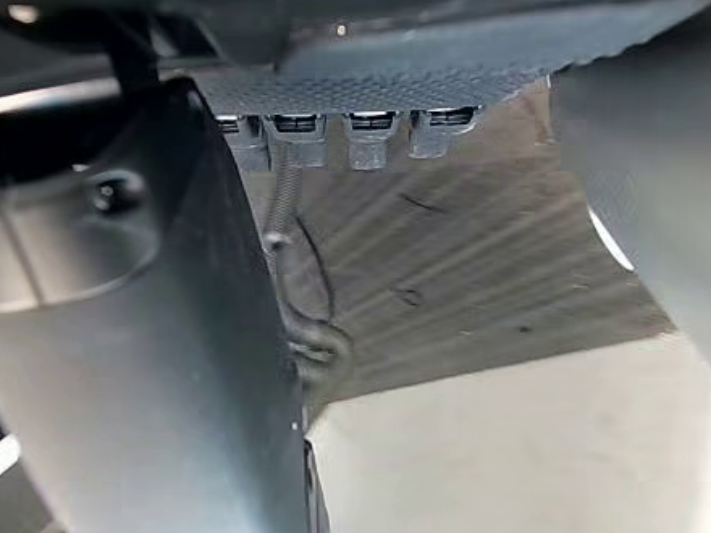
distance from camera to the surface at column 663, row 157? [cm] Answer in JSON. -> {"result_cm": 11.1}
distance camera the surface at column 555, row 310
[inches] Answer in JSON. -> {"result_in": 34.7}
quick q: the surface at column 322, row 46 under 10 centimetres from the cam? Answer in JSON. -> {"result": true}
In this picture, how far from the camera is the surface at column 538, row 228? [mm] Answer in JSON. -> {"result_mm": 815}
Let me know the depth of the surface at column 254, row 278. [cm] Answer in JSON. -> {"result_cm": 6.9}
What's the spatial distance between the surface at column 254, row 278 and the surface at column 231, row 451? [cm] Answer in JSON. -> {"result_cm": 2.3}
